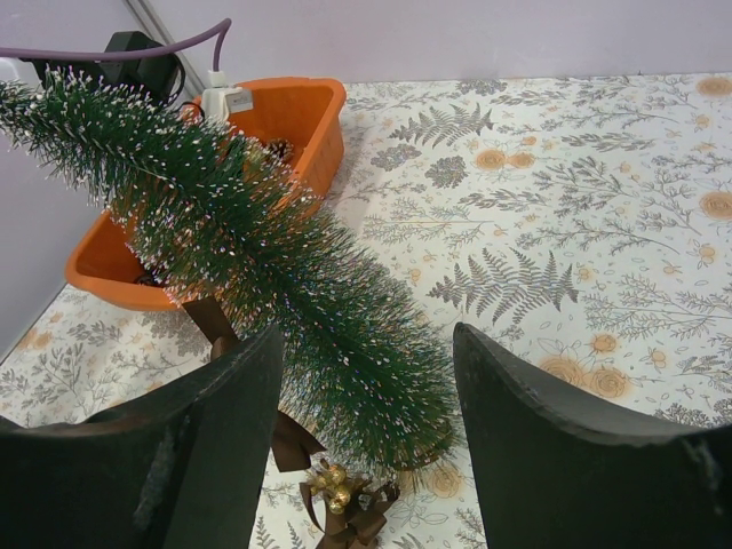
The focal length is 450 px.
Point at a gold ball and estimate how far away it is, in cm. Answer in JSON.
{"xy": [341, 494], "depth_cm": 32.6}
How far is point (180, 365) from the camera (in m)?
0.552
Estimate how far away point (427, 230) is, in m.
0.562
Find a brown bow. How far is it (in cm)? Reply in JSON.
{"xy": [293, 445], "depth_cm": 25.8}
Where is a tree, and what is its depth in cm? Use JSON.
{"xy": [222, 222], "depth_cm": 22.0}
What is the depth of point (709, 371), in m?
0.384
